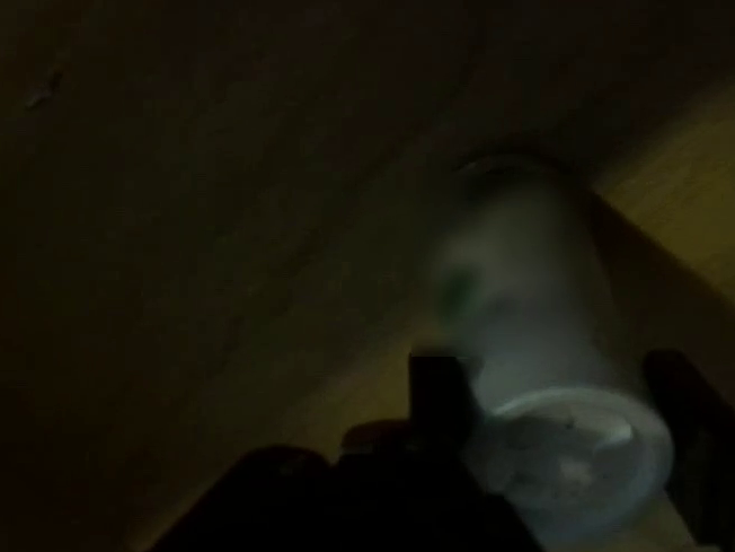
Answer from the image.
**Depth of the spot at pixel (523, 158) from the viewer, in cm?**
Approximately 21.9cm

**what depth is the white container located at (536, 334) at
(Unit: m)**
Approximately 0.150m

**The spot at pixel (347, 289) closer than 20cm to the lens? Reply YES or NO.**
NO

